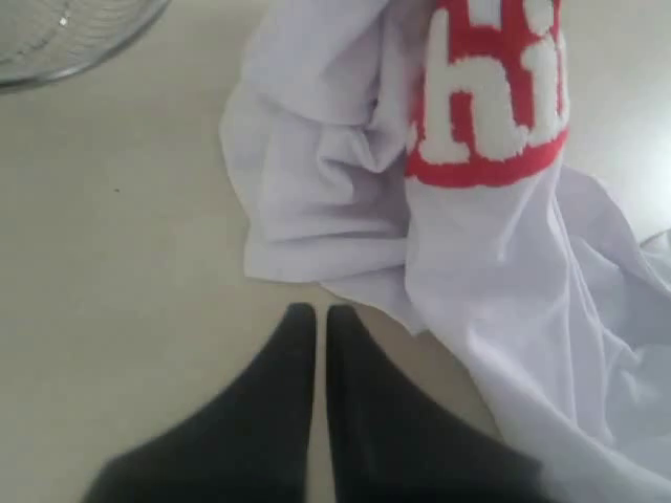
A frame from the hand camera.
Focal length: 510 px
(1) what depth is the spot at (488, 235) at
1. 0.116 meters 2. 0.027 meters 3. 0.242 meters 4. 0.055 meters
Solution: 3.
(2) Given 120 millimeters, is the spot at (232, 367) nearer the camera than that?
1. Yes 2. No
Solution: 2.
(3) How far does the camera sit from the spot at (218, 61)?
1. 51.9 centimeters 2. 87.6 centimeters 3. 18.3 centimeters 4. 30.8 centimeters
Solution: 4.
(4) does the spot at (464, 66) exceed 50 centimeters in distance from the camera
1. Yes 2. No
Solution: 2.
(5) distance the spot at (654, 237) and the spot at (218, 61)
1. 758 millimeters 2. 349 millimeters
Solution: 2.
